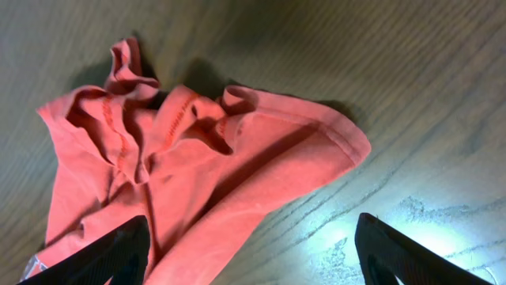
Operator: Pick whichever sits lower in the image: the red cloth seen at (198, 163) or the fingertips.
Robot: The fingertips are lower in the image.
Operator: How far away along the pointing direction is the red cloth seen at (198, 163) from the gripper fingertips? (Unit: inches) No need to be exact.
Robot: 5 inches.
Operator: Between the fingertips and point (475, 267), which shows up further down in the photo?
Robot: Point (475, 267) is further down in the photo.
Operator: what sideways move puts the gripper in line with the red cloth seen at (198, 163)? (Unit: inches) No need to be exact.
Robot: It comes to 2 inches left.
